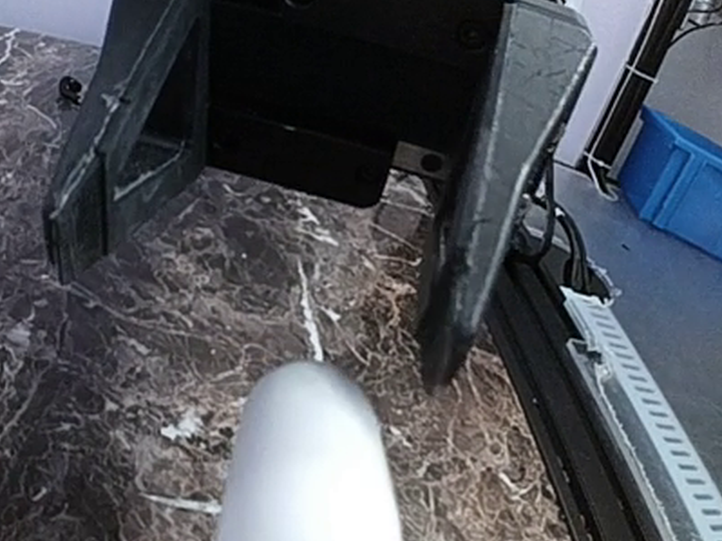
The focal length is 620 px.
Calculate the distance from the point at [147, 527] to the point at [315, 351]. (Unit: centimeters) Around 12.7 cm
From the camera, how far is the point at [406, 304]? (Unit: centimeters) Around 35.7 cm
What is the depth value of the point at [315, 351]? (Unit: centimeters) Around 29.2 cm
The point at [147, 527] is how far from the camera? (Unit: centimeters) Around 18.3 cm
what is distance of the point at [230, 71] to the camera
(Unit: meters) Around 0.147 m
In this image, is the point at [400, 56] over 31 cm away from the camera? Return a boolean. False
